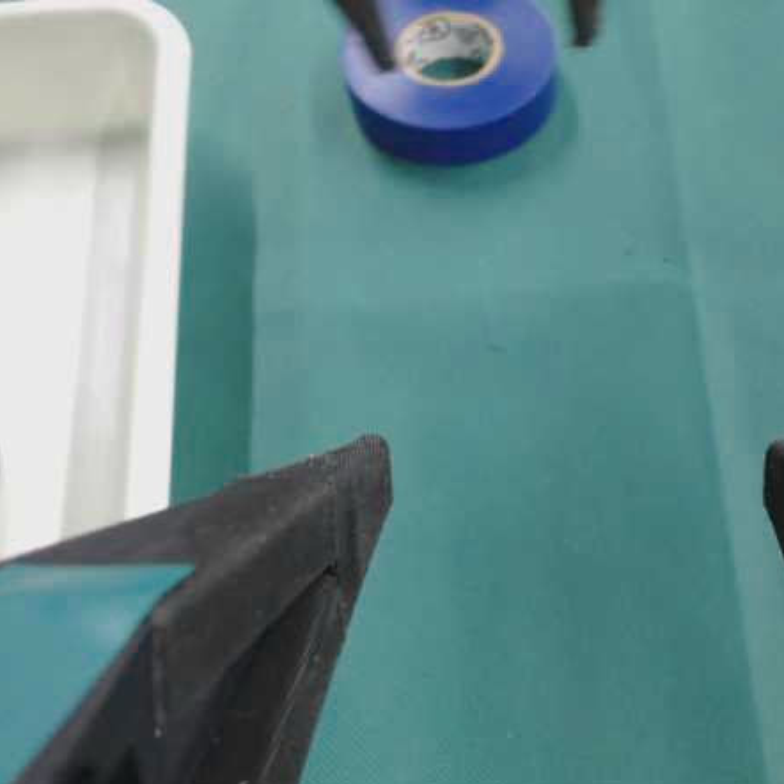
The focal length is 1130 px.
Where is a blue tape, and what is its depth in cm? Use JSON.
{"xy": [424, 123], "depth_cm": 37.5}
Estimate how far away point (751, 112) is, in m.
0.40
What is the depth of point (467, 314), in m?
0.36
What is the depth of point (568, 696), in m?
0.29
